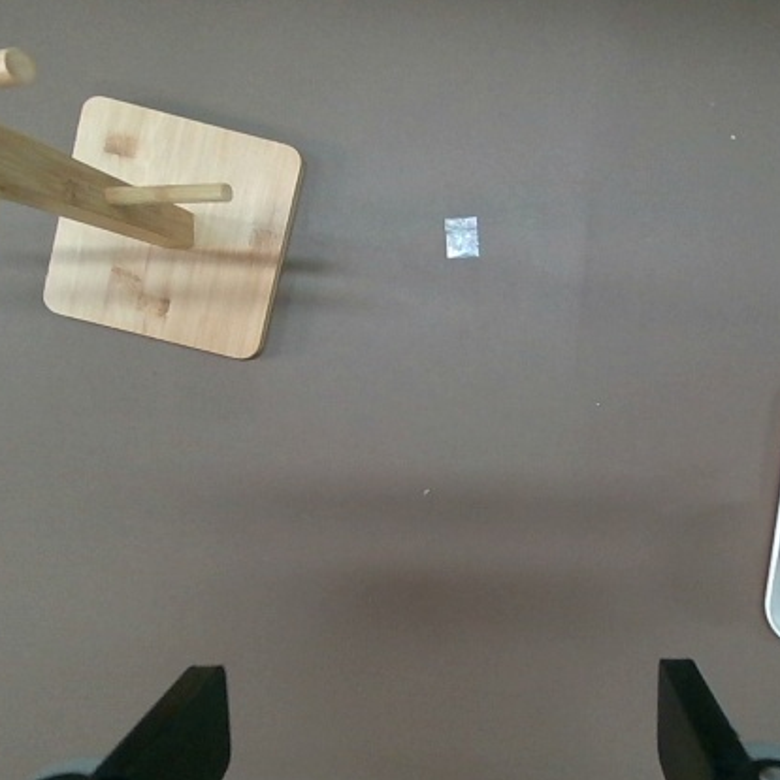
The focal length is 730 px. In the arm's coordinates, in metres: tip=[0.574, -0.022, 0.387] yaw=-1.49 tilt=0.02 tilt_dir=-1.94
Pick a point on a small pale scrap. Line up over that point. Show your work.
Small pale scrap: pixel (460, 227)
Where the gripper would land: (472, 435)
Error right in the picture: about -0.005 m
Error up in the picture: about 0.158 m
Picture right, in the arm's axes = (cos(yaw), sin(yaw)) = (cos(-1.49), sin(-1.49)) = (0.081, -0.997)
Picture up, in the arm's axes = (-sin(yaw), cos(yaw)) = (0.997, 0.081)
Move = error right * picture right + error up * picture up = -0.005 * (0.081, -0.997) + 0.158 * (0.997, 0.081) = (0.157, 0.018) m
New position = tip + move = (0.574, -0.022) + (0.157, 0.018) = (0.731, -0.004) m
Distance to move = sqrt(0.157^2 + 0.018^2) = 0.158 m
Lined up already (within 0.02 m)? 0.158 >= 0.02, so no
